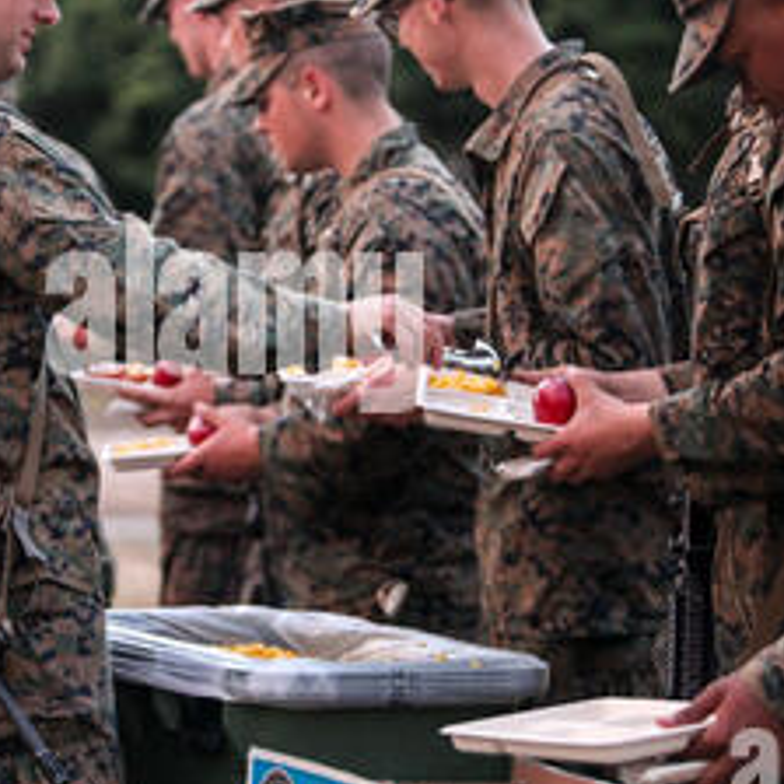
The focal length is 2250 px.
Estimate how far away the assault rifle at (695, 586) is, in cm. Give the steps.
Edges: (698, 504), (691, 697)
Physical size ~ 37.6 cm
Size in the image = sqrt((698 - 691)**2 + (697 - 504)**2) = 193 px
Depth = focal length * physical size / size in the image = 2250 * 37.6 / 193 = 438.3 cm
